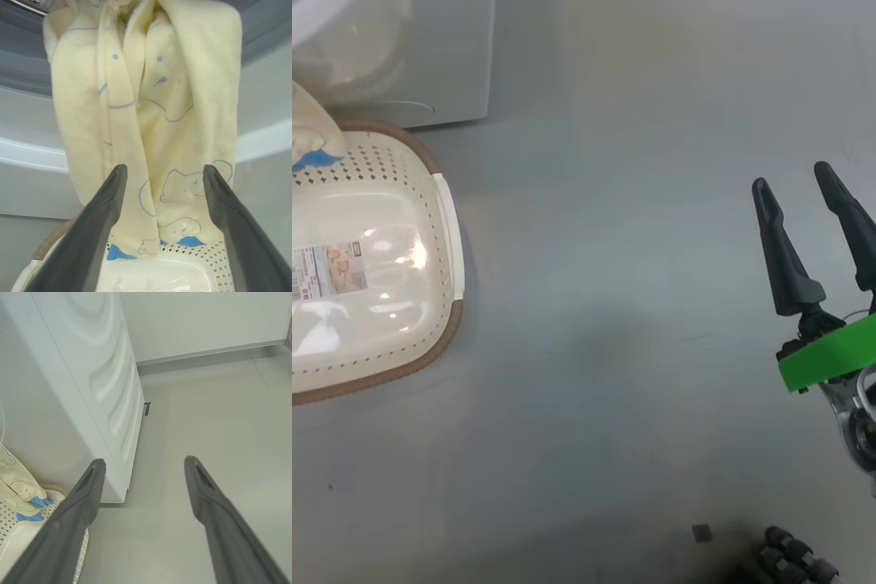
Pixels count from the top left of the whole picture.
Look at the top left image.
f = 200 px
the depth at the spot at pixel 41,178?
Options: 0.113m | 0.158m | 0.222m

0.222m

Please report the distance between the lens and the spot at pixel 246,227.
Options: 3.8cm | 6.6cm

6.6cm

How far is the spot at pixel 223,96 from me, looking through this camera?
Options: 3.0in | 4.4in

4.4in

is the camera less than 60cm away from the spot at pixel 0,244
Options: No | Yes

Yes

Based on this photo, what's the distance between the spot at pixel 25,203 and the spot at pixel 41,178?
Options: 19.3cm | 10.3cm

10.3cm

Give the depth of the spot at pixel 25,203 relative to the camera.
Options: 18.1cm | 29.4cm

29.4cm

